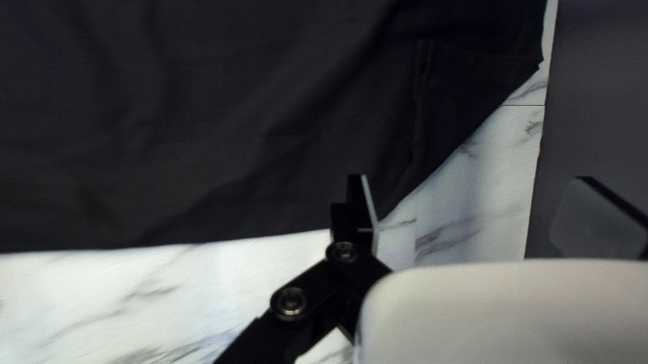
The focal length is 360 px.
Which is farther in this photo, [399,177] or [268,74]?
[399,177]

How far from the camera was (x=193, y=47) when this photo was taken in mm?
232

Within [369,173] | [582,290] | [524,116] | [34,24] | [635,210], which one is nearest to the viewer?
[582,290]

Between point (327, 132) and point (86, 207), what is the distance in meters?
0.172

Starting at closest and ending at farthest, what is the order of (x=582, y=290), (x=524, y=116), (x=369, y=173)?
1. (x=582, y=290)
2. (x=369, y=173)
3. (x=524, y=116)

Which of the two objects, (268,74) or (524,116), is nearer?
(268,74)

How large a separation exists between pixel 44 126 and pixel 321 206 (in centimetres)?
19.1

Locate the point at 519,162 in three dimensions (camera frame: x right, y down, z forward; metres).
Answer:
(0.214, -0.023, 0.370)

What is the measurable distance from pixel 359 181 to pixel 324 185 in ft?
0.490

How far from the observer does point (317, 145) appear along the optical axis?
0.278m

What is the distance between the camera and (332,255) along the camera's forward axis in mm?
105

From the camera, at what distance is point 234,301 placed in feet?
0.905

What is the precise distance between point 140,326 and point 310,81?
214 millimetres

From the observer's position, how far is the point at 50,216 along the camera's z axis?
21.6cm

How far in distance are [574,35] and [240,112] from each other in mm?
346

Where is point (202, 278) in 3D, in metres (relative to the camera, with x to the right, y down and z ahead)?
(-0.082, 0.070, 0.263)

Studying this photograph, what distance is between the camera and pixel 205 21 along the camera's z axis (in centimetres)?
23.1

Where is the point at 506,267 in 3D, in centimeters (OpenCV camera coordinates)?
(4.3, 1.9, 7.9)

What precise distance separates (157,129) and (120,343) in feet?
0.498

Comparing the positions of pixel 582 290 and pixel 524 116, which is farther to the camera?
pixel 524 116

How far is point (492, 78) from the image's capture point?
1.075 feet

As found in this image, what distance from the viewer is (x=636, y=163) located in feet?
1.086

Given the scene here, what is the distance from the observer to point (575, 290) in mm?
73
